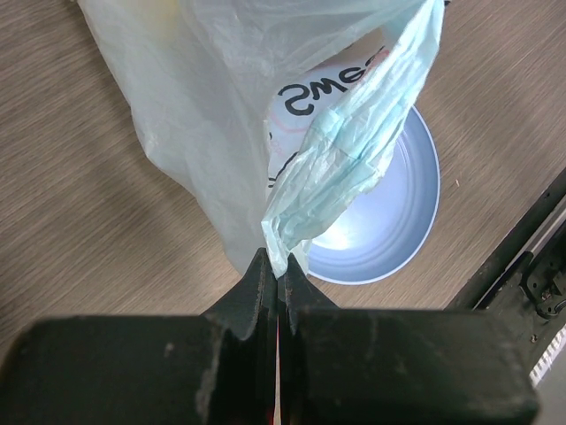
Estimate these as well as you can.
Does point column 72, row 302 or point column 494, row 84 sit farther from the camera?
Point column 494, row 84, by depth.
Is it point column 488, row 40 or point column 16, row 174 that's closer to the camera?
Point column 16, row 174.
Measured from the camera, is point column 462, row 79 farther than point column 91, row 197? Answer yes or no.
yes
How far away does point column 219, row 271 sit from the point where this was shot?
Approximately 29.9 cm.
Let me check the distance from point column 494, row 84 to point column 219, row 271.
I'd say 39.8 cm.
